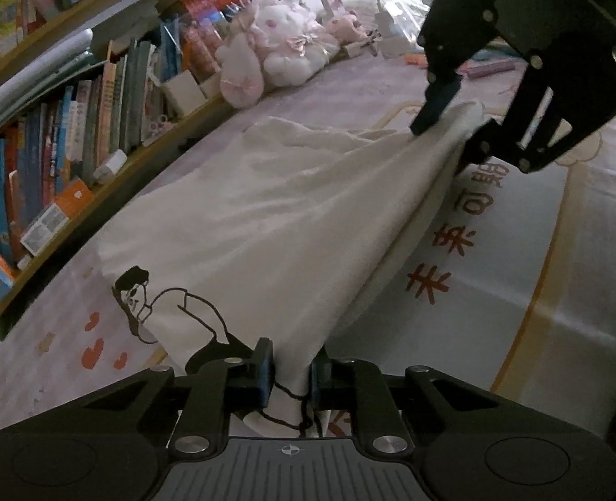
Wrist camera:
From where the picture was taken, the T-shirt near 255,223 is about 25.5 cm away.
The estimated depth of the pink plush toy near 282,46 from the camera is 48.4 cm.
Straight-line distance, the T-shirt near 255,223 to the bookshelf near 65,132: 44.2 cm.
